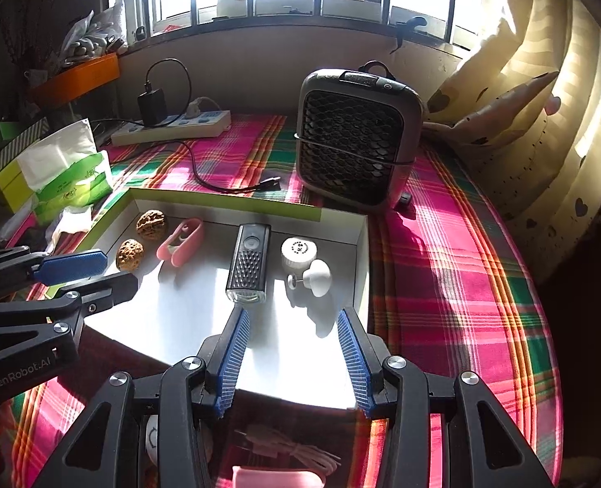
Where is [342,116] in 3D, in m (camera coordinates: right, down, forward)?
(0.037, -0.110, 0.197)

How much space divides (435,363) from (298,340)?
0.335 feet

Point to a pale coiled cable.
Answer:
(314, 459)

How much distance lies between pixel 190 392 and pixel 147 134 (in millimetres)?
475

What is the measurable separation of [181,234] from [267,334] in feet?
0.38

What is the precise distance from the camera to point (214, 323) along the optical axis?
0.17 metres

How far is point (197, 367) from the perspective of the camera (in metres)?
0.07

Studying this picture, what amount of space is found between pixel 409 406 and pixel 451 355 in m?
0.13

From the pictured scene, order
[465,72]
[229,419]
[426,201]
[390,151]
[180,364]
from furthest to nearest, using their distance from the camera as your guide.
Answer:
[465,72], [426,201], [390,151], [229,419], [180,364]

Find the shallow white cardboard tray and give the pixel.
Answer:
(360, 237)

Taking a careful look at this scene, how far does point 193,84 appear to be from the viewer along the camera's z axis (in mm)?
466

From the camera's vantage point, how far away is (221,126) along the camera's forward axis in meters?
0.39

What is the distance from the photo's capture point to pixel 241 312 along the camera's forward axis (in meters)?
0.11

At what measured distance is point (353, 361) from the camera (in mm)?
91

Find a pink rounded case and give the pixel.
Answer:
(276, 483)

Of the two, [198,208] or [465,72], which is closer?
[198,208]

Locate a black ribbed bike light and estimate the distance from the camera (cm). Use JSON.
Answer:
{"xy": [249, 258], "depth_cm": 18.0}

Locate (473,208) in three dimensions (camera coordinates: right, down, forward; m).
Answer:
(0.235, -0.050, 0.286)

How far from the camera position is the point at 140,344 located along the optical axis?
14.8 centimetres

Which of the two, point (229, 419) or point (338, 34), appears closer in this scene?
point (229, 419)

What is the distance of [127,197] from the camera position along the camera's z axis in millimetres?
219
